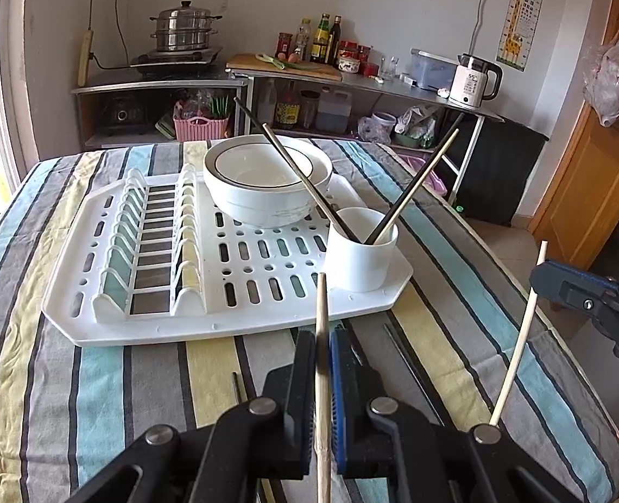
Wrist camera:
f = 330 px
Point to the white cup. column 362, row 255
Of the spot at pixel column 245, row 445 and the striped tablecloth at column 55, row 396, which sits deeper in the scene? The striped tablecloth at column 55, row 396.
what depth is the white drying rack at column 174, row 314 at Around 11.0 in.
